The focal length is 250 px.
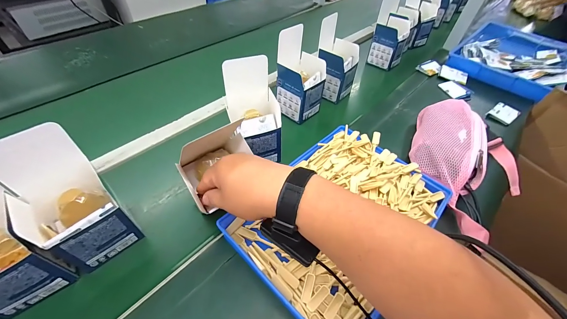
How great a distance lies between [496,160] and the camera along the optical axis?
511 millimetres

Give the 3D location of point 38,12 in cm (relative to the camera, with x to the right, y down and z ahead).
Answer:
(-154.6, -92.5, 154.9)

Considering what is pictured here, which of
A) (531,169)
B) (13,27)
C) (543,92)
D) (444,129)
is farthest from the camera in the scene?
(13,27)

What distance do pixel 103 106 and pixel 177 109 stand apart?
0.185 m

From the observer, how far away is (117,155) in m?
0.484

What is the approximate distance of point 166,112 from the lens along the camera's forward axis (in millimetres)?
749

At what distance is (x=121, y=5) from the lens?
1686mm

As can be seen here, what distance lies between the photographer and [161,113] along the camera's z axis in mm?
743

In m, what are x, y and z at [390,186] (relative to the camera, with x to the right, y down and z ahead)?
(0.175, 0.044, 0.403)

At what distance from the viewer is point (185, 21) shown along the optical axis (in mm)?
900

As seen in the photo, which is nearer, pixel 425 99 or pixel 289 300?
pixel 289 300

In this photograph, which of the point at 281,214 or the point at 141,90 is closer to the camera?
the point at 281,214

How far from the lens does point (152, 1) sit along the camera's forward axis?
180.1 centimetres

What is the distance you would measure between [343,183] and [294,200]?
0.677ft

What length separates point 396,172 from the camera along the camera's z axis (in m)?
0.427

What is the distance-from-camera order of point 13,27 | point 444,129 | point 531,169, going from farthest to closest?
point 13,27, point 531,169, point 444,129

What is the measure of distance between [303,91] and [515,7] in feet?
4.323

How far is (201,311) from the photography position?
0.315 meters

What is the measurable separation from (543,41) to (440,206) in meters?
0.864

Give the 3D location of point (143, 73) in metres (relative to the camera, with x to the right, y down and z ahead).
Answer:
(-0.392, -0.242, 0.687)

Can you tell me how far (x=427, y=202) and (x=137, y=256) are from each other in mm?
464

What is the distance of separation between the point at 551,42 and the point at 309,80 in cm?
87.7

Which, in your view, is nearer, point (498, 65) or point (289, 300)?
point (289, 300)
